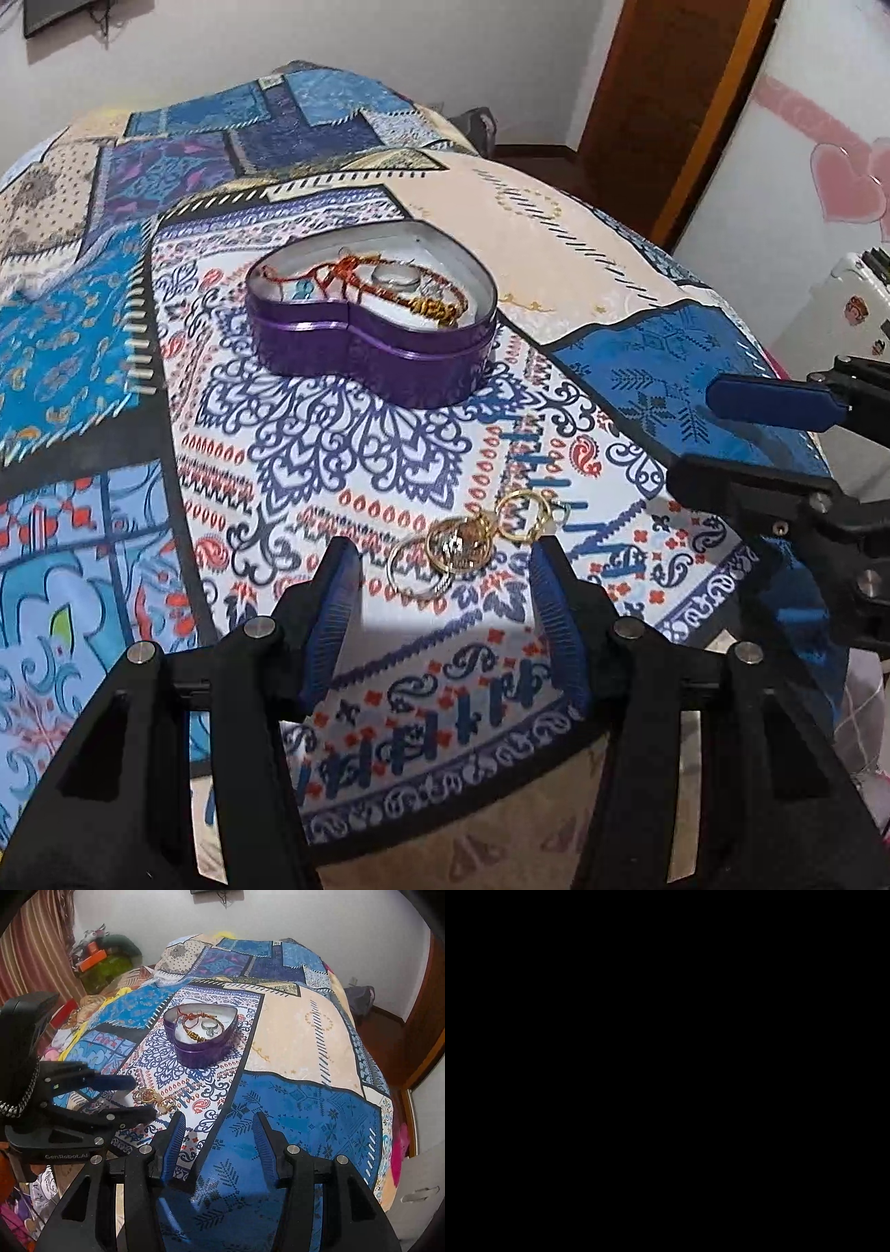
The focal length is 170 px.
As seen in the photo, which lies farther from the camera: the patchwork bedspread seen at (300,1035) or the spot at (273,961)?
The spot at (273,961)
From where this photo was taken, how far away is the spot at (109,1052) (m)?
0.238 m
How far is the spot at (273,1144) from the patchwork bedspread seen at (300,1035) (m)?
0.199 m
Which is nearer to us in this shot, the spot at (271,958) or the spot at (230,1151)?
The spot at (230,1151)
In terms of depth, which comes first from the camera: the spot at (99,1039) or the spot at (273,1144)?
The spot at (273,1144)
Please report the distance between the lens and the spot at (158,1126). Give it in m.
0.149 m
